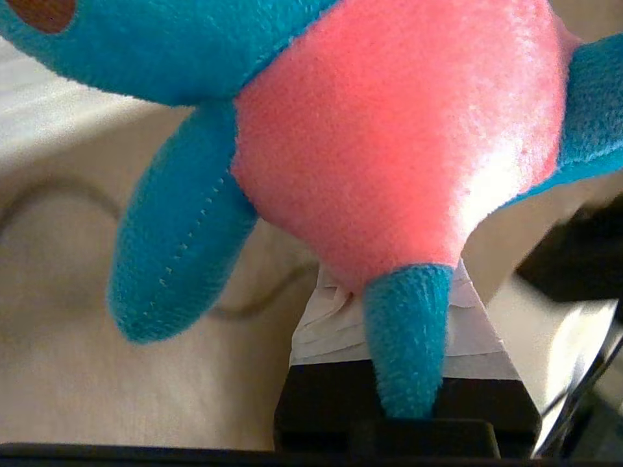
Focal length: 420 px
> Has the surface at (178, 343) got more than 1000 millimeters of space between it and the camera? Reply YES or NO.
NO
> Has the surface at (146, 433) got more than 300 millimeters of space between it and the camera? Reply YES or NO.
YES
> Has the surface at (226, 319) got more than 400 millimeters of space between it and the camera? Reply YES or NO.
YES
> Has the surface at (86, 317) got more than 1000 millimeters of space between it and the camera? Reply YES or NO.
NO
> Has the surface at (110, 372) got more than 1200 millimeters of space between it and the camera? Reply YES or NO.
NO
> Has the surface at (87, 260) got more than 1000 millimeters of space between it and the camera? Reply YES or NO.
NO
